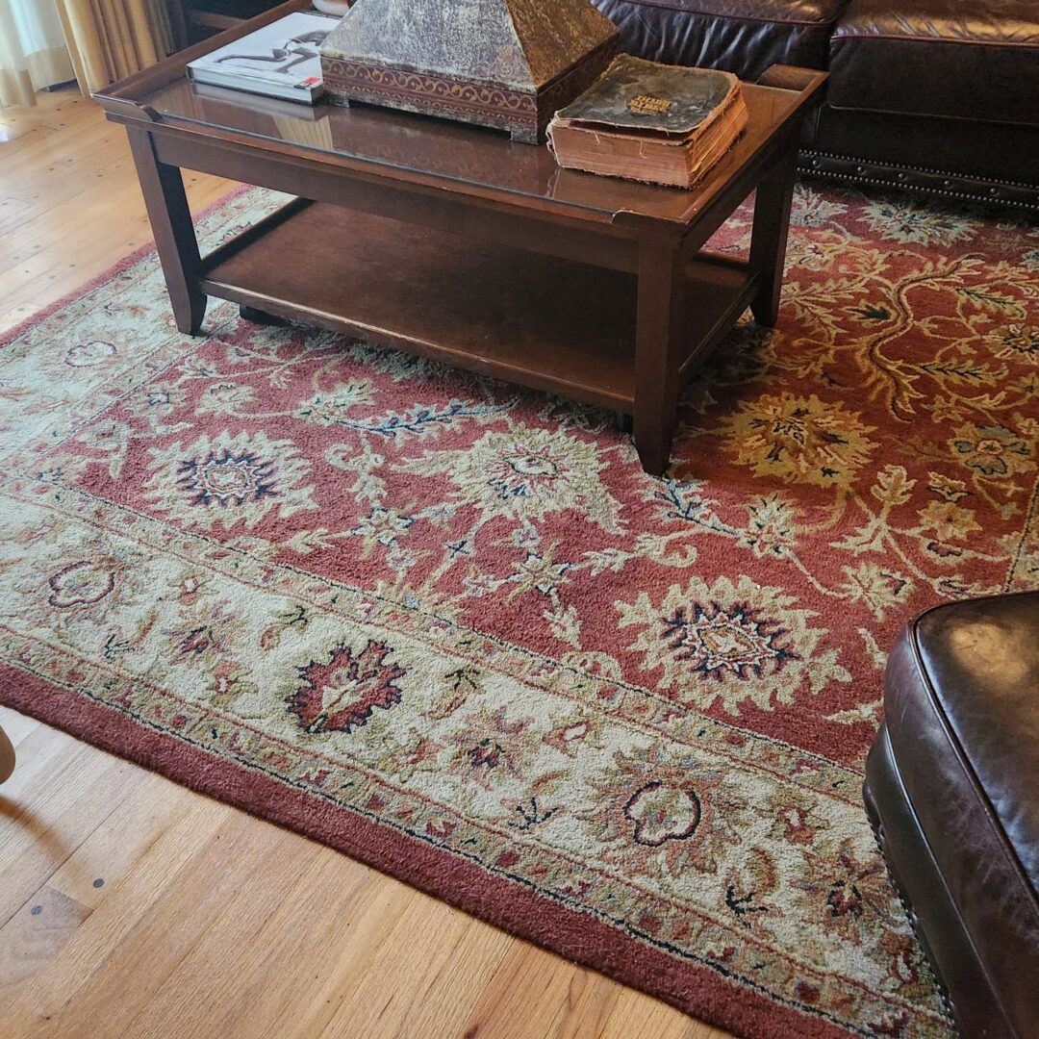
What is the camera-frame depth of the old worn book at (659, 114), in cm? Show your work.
Edge pixels: (556, 112), (734, 142)
Actual size across the view ≈ 25.9 cm
Apparent size = √((734 − 556)² + (142 − 112)²) = 181 px
Focal length ≈ 1130 px
Distance from the camera = focal length × actual size / apparent size = 1130 × 25.9 / 181 = 161.7 cm
